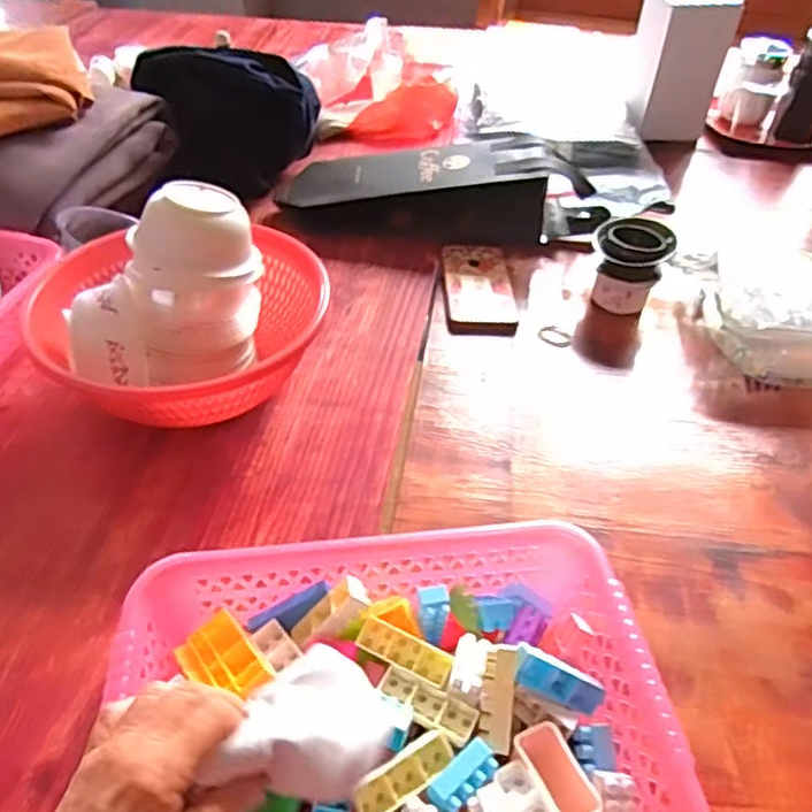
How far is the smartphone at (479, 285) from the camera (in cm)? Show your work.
Edge pixels: (479, 246), (479, 334)
Actual size parallel to the image plane ~ 10.2 cm
Size in the image = 334 - 246 = 88 px
Focal length ~ 710 px
Depth = focal length * actual size / size in the image = 710 * 10.2 / 88 = 82.3 cm
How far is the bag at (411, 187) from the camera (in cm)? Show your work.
Edge pixels: (278, 190), (545, 205)
Actual size parallel to the image plane ~ 33.5 cm
Size in the image = sqrt((545 - 278)**2 + (205 - 190)**2) = 267 px
Depth = focal length * actual size / size in the image = 710 * 33.5 / 267 = 89.1 cm
